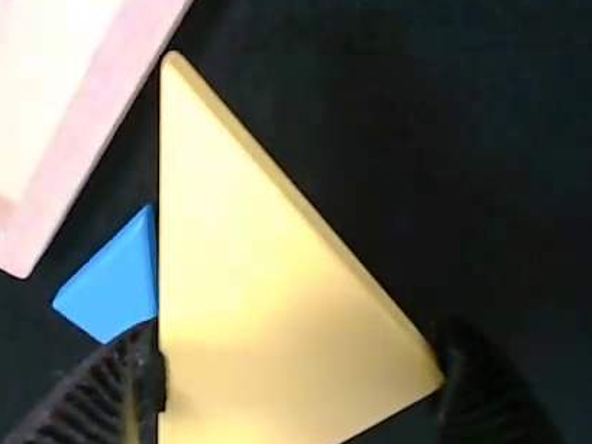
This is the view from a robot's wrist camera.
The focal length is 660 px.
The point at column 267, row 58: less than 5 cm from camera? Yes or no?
no
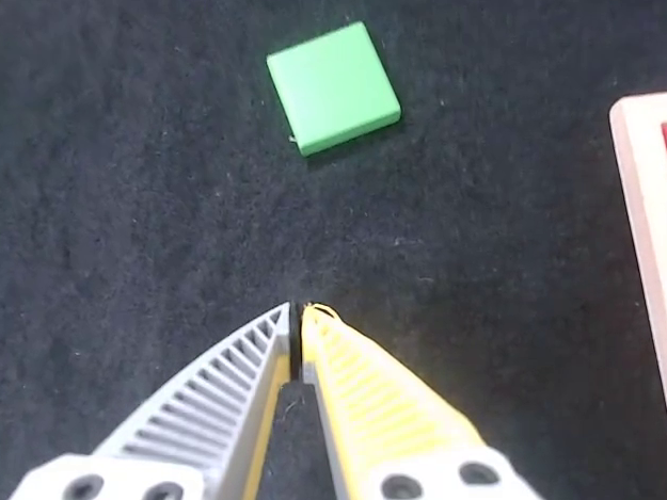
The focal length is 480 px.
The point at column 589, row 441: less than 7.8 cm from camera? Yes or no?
no
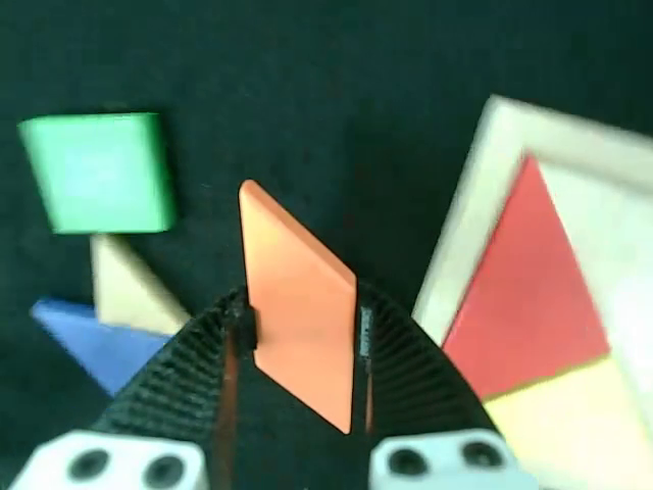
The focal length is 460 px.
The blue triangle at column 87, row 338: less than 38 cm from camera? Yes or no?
yes
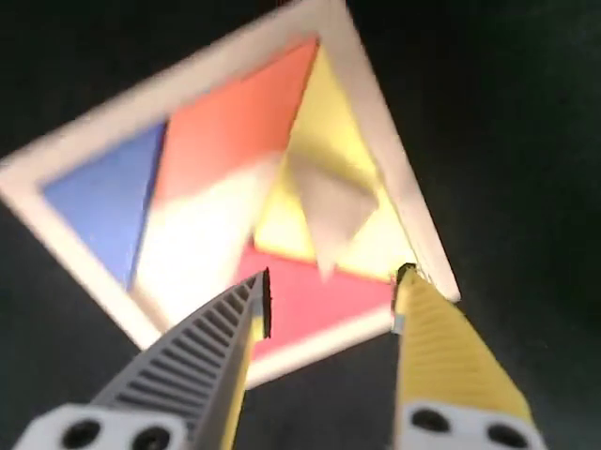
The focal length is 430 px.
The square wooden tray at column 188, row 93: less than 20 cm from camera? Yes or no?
yes
